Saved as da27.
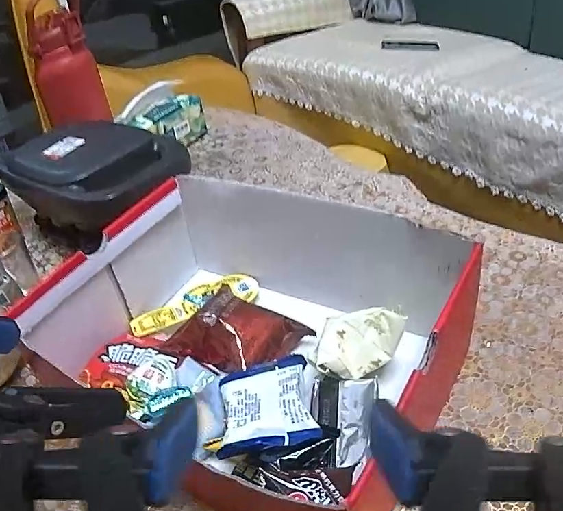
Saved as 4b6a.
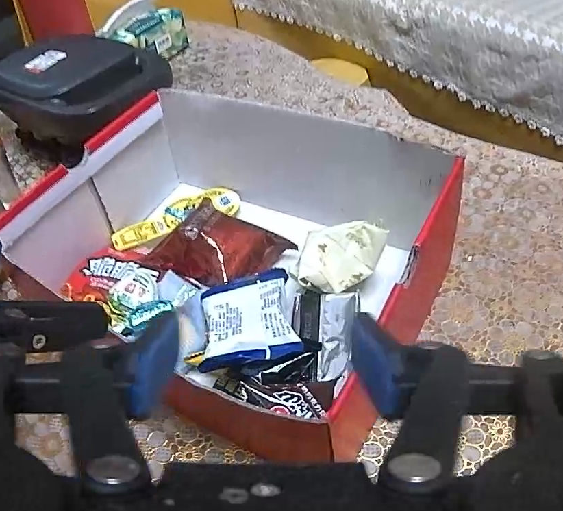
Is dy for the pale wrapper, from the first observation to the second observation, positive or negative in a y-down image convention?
negative
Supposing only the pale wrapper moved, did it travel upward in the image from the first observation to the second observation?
yes
